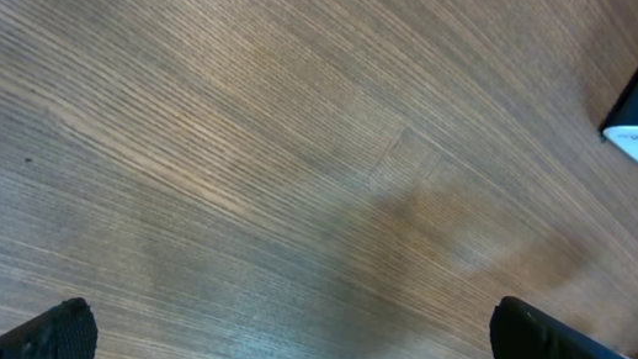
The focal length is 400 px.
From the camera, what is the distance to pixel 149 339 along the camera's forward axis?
8.81 inches

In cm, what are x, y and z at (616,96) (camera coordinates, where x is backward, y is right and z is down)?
(-30.8, 22.1, -6.2)

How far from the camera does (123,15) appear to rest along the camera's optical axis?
170 mm

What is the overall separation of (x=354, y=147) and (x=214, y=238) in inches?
3.75

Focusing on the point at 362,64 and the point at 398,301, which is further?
the point at 398,301

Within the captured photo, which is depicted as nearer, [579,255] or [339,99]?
[339,99]

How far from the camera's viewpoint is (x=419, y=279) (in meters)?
0.291

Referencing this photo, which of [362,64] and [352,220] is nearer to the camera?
[362,64]

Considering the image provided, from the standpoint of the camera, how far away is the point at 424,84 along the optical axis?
0.790 ft

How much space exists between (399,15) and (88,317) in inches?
8.02

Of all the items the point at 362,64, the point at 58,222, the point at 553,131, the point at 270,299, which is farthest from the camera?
the point at 553,131

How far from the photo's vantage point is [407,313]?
0.976 feet

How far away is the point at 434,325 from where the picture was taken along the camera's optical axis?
1.026ft

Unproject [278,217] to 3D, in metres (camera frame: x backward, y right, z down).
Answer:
(-0.231, -0.023, 0.022)

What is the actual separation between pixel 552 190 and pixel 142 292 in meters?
0.298

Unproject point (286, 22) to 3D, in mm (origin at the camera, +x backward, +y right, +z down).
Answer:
(-198, -16, -78)

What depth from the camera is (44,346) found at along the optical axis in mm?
74

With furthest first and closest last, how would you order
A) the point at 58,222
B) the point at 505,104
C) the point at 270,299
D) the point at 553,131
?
the point at 553,131, the point at 505,104, the point at 270,299, the point at 58,222

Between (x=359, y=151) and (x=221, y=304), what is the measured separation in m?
0.122

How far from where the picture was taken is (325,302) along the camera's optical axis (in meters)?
0.265

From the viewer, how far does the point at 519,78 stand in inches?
10.51

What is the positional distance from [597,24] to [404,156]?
164 millimetres

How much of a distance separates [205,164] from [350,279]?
0.409 ft
